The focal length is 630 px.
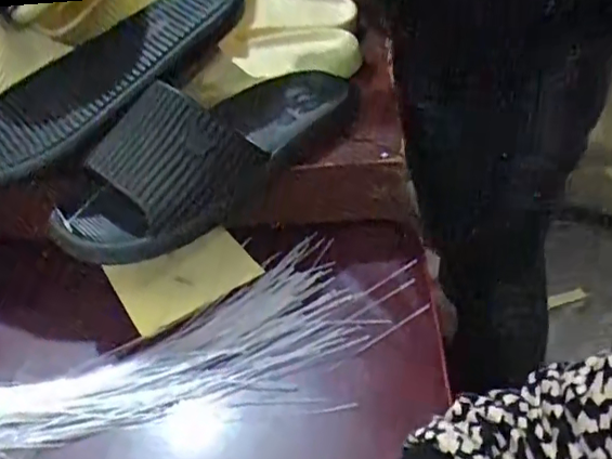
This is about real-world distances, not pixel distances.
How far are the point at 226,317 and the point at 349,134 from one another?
188mm

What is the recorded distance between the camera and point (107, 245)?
0.469 meters

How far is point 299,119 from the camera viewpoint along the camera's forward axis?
0.558m

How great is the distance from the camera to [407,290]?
50.8cm

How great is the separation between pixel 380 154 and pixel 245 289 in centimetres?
15.9

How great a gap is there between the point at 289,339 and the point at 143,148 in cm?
18.4

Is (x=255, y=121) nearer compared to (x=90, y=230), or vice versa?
(x=90, y=230)

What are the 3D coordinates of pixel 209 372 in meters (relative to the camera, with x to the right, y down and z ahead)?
(-0.072, 0.107, 0.468)

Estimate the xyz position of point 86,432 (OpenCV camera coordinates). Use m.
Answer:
(-0.155, 0.143, 0.441)

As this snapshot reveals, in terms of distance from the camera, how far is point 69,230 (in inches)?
18.73

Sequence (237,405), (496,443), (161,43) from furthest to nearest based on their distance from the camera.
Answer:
(161,43)
(237,405)
(496,443)

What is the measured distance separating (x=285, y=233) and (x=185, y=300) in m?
0.107

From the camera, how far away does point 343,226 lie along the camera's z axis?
21.41 inches

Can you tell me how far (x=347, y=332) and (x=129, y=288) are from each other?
19.6 cm

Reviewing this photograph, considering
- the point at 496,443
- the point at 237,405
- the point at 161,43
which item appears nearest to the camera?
the point at 496,443

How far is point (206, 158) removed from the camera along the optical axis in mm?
479

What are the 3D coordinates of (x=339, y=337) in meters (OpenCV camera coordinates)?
(0.026, 0.083, 0.482)

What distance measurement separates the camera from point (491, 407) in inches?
13.85

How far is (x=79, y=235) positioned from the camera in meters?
0.476

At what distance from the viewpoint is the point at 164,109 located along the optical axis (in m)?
0.470

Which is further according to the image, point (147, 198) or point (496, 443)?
point (147, 198)

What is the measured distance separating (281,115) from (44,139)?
0.658 ft
